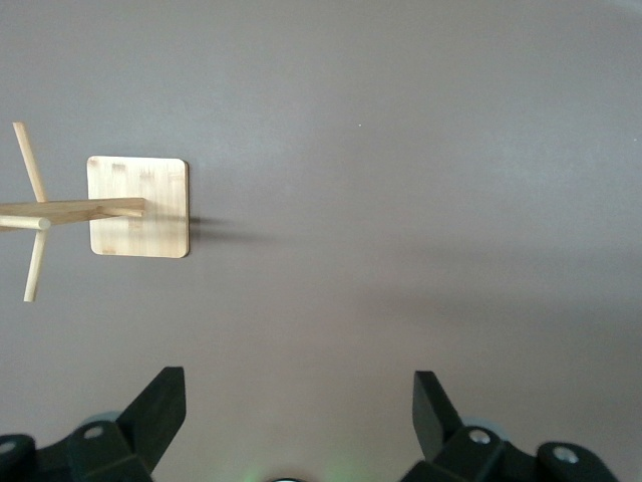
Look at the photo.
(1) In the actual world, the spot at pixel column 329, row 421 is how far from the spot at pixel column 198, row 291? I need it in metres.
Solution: 0.32 metres.
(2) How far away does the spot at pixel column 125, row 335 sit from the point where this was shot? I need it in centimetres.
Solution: 67 centimetres.
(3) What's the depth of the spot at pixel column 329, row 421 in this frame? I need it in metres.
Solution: 0.68 metres.
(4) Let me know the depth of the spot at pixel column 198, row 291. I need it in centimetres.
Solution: 65 centimetres.
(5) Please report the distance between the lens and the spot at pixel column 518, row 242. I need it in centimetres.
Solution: 63 centimetres.
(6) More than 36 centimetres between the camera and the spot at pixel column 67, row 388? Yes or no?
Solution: Yes.
